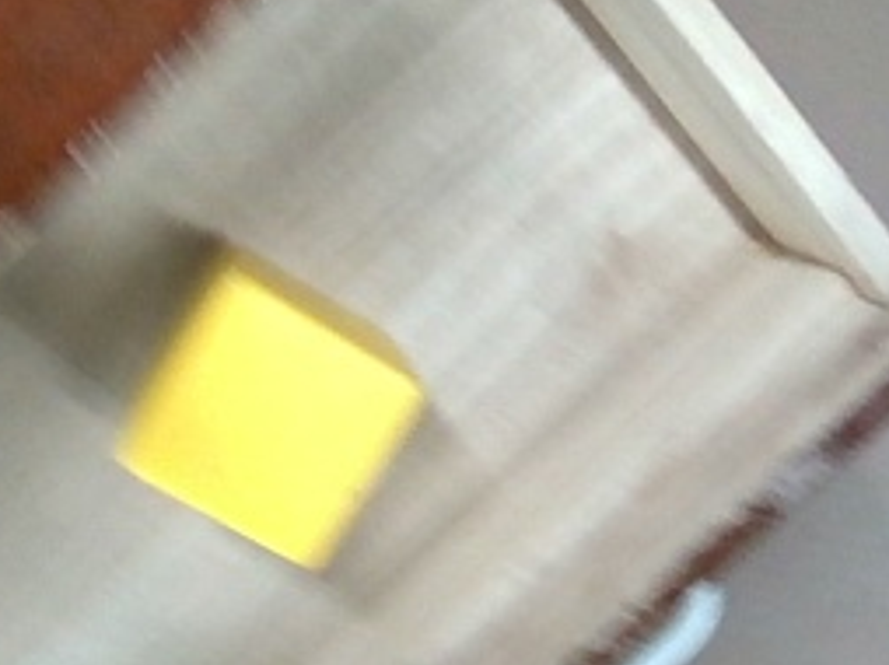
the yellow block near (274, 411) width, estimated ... 5.8 cm.
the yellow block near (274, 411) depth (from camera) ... 32.1 cm.
